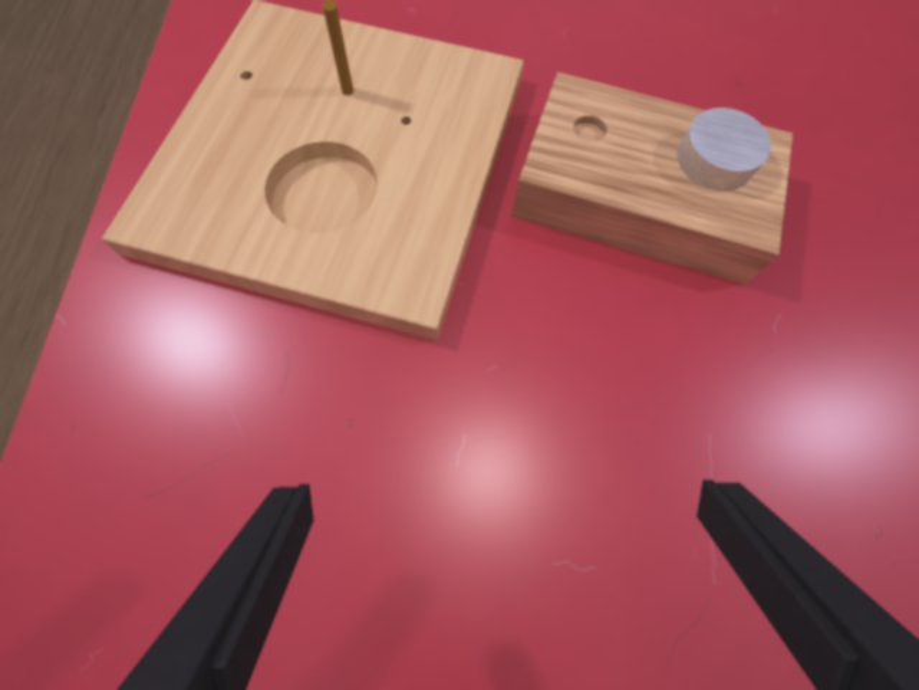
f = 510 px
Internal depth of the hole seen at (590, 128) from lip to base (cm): 0.4
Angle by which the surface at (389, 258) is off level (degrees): 0
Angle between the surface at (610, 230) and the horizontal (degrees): 90
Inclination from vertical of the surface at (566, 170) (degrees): 90
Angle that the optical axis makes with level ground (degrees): 68
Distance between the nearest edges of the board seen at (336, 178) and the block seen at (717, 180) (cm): 1.4
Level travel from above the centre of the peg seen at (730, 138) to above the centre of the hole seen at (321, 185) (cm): 15.7
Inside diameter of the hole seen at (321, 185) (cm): 4.5
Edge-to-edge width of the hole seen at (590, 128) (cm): 1.4
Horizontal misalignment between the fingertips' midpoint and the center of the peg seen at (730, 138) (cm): 16.2
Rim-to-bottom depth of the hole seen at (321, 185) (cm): 0.9
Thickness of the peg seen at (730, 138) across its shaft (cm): 3.0
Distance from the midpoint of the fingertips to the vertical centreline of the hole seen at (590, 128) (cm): 15.4
